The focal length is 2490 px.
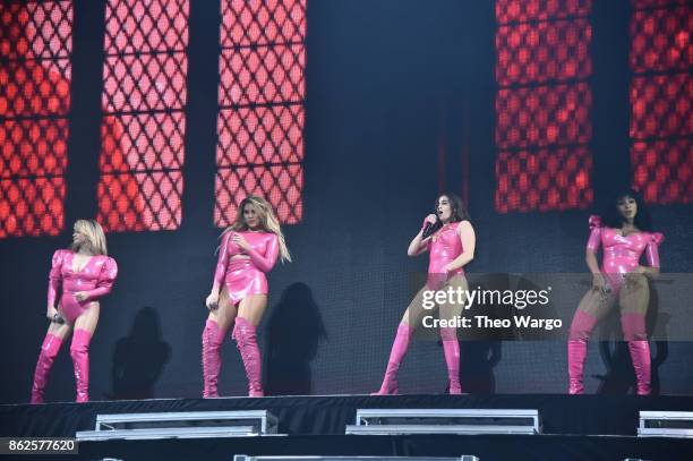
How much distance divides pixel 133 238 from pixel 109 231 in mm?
216

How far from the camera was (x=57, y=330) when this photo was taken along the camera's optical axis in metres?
18.5

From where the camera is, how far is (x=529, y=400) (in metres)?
16.0

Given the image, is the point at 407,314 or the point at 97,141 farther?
the point at 97,141

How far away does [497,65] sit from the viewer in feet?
63.6

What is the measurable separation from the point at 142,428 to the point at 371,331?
117 inches

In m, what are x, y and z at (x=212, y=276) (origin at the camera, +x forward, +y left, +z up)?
(19.83, 1.07, -0.37)

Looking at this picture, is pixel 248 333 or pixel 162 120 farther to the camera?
pixel 162 120

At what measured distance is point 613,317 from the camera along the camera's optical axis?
17.9 metres

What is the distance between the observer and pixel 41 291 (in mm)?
20500

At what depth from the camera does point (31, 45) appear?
2134 centimetres

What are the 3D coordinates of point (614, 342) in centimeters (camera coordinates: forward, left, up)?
(1789, -193, -81)

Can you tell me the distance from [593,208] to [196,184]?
3.57 meters

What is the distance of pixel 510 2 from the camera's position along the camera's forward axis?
64.3ft

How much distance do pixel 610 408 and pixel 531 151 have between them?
351 centimetres

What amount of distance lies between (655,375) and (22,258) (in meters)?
5.87

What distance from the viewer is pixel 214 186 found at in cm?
2016

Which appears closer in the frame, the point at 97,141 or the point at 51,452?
the point at 51,452

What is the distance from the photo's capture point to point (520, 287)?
60.0 ft

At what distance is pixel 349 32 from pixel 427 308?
345cm

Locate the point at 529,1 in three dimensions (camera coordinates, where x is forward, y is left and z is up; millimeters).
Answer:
(19484, -1432, 1791)
